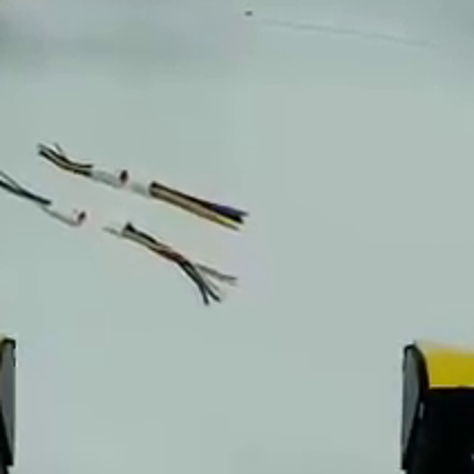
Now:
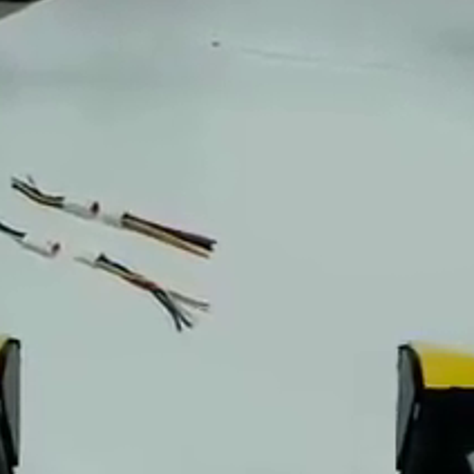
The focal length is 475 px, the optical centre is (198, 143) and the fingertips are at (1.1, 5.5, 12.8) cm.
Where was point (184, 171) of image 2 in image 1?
[214, 141]
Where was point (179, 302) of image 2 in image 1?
[207, 276]
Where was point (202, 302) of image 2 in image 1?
[229, 276]
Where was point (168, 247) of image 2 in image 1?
[197, 218]
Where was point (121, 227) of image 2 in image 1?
[149, 197]
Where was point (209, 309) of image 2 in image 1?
[236, 283]
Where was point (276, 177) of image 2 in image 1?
[307, 151]
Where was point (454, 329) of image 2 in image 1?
out of view
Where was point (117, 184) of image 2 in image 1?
[147, 154]
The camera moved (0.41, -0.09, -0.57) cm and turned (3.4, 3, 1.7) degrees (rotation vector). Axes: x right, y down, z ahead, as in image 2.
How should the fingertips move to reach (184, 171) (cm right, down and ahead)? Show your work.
In image 1: (214, 141)
Lens distortion: small
With the camera's turn undone = (214, 141) rotated by (-3.4, -3, -1.7) degrees = (189, 169)
Parallax in x = 189 - 184 = 5 px, too small to triangulate
Estimated depth ≈ 37.5 cm
Right of the camera = (x - centre x) × depth / focal length = (184 - 198) × 37.5 / 475 = -1.1 cm
Down from the camera = (y - centre y) × depth / focal length = (171 - 143) × 37.5 / 475 = 2.2 cm
Offset = (right, down, depth) - fingertips = (-1.1, 2.2, 37.5) - (1.1, 5.5, 12.8) = (-2.2, -3.3, 24.7) cm
If I closed now, would that point be between the fingertips? no
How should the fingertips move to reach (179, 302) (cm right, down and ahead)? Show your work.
In image 1: (207, 276)
Lens distortion: small
With the camera's turn undone = (207, 276) rotated by (-3.4, -3, -1.7) degrees = (186, 307)
Parallax in x = 186 - 179 = 7 px, too small to triangulate
Estimated depth ≈ 25.8 cm
Right of the camera ≈ -1.1 cm
Down from the camera ≈ 9.0 cm
Offset = (right, down, depth) - fingertips = (-1.1, 9.0, 25.8) - (1.1, 5.5, 12.8) = (-2.2, 3.5, 13.0) cm
If I closed now, would that point be between the fingertips? no
